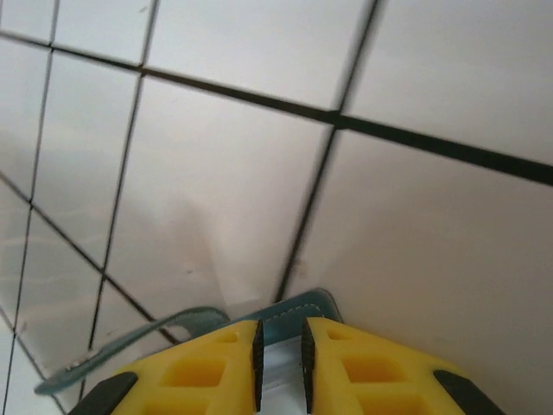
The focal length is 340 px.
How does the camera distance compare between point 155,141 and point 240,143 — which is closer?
point 240,143

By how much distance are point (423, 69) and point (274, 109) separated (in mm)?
44

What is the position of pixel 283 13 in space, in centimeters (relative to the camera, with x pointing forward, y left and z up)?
(10.4, -0.2, 6.1)

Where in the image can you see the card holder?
(298, 314)

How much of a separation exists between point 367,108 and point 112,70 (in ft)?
0.434

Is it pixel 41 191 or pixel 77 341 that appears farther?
pixel 41 191

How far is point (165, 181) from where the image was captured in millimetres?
140

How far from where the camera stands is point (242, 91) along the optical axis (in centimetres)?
11.4

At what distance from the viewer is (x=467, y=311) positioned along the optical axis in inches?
3.02

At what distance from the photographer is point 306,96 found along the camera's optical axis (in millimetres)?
100

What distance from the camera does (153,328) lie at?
0.477 feet

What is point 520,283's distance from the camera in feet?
0.232

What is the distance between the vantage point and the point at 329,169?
0.096 metres

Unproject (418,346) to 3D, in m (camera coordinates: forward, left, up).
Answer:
(0.083, -0.035, -0.033)

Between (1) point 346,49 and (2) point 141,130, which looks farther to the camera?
(2) point 141,130

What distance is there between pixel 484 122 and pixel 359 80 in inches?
1.28

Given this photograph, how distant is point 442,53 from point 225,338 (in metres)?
0.083

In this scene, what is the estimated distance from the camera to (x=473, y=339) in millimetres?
76
